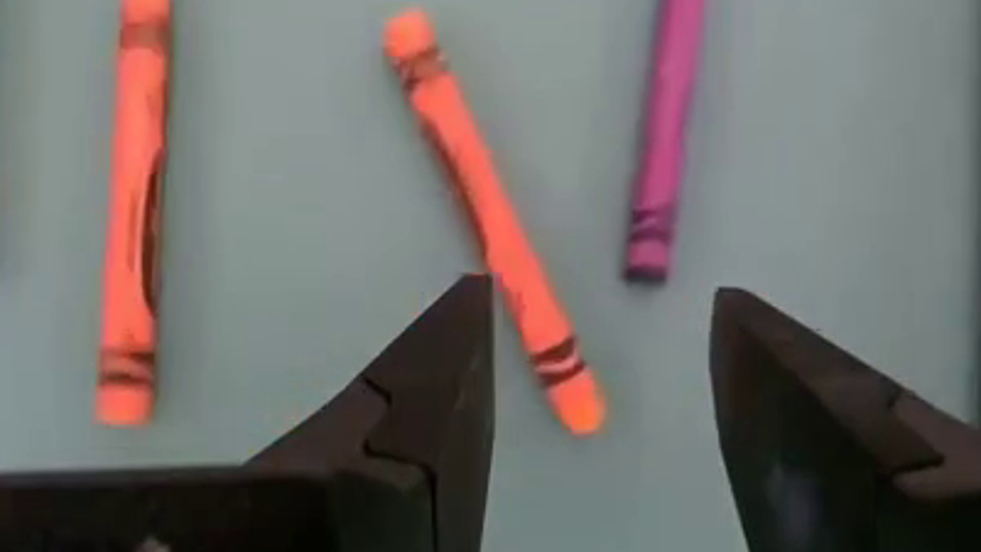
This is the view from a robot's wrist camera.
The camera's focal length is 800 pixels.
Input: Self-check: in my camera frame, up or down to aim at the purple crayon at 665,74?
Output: up
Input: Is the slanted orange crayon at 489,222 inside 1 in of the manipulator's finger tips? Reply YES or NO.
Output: NO.
